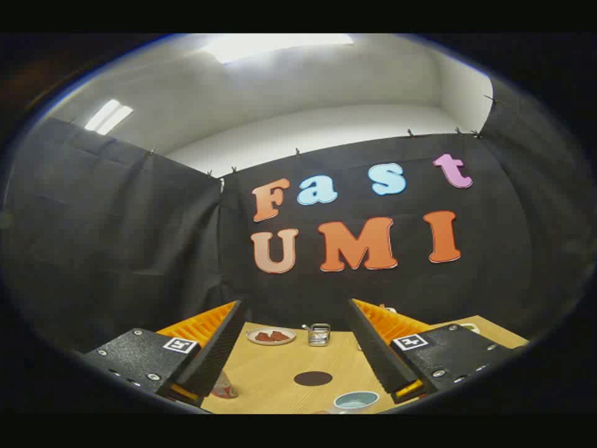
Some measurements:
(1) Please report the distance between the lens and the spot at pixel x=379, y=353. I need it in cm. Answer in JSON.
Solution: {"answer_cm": 7.6}
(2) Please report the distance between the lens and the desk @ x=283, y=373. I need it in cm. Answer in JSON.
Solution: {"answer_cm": 50.1}
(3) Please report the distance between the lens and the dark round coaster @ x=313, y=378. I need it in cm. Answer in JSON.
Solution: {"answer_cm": 45.6}
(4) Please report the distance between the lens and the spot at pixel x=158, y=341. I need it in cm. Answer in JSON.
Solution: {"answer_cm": 6.1}
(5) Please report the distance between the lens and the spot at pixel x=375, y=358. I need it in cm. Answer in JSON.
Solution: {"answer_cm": 7.9}
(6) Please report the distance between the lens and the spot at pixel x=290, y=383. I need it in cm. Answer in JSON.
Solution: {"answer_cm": 42.9}
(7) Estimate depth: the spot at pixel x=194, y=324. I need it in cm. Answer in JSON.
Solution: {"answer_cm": 9.4}
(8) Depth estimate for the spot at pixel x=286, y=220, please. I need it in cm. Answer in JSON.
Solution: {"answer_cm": 118.5}
